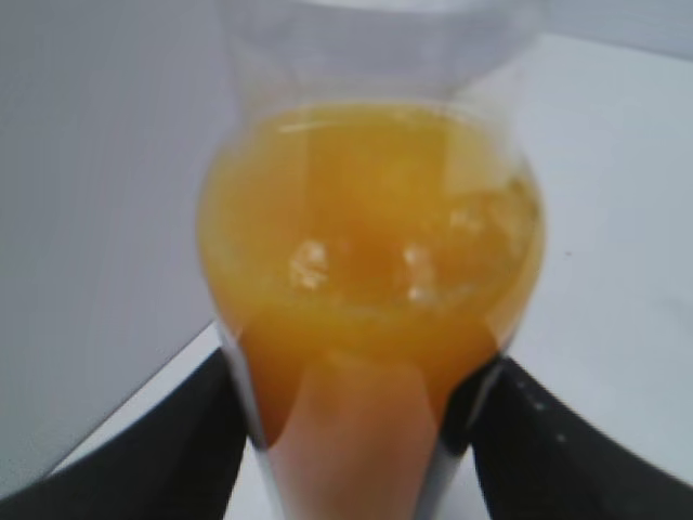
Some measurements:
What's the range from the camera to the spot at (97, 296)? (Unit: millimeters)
244 millimeters
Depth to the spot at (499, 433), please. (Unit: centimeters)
9.8 centimeters
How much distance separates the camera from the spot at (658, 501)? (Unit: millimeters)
64 millimeters
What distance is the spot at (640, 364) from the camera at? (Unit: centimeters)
28.5 centimeters
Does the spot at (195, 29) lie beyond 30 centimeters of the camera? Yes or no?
no
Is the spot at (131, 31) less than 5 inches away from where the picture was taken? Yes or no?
no
